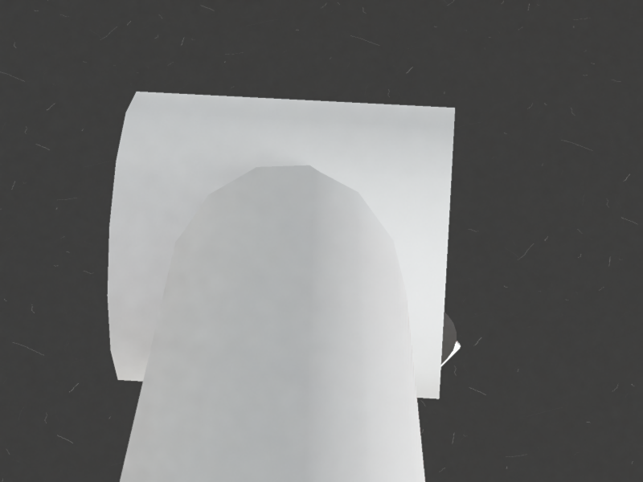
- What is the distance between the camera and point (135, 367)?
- 70.8 cm
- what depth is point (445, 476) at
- 237.6 cm
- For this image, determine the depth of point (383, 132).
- 69.5 cm
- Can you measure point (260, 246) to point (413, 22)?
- 231.2 cm
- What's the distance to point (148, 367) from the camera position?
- 57.2 cm
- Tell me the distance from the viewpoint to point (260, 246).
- 60.6 cm
